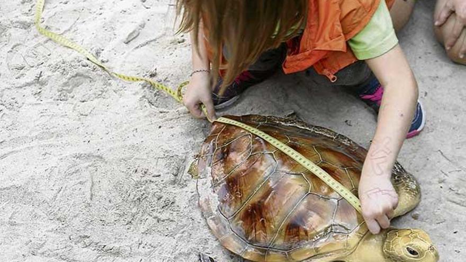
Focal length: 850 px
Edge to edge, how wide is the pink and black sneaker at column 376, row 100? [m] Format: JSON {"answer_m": 0.08}
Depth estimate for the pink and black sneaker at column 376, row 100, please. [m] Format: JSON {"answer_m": 1.66}
